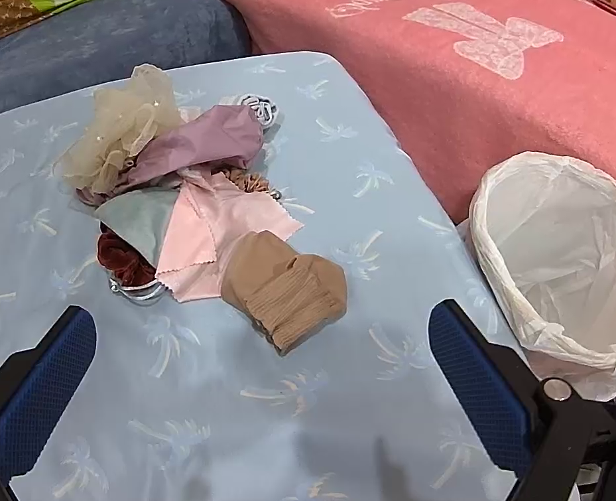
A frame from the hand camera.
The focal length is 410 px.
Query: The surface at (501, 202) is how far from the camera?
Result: The depth is 16.1 in.
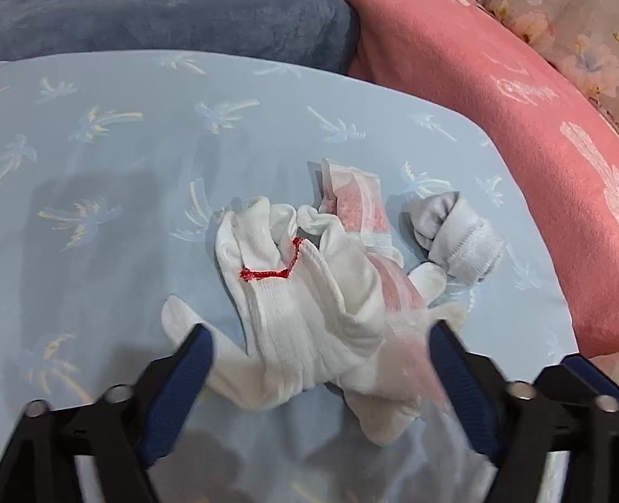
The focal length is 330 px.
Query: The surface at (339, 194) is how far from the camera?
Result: The depth is 7.6 in.
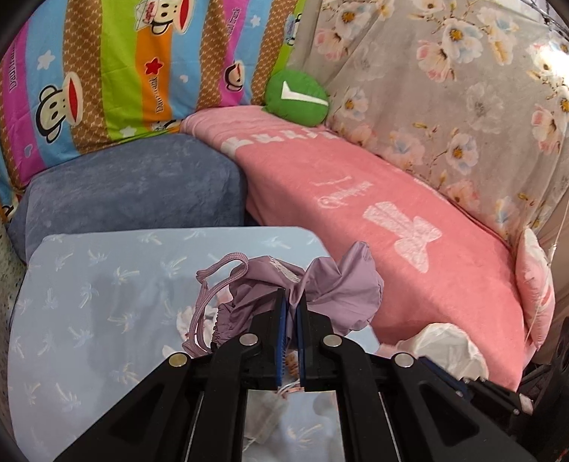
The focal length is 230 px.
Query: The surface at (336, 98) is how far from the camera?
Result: The depth is 41.4 in.
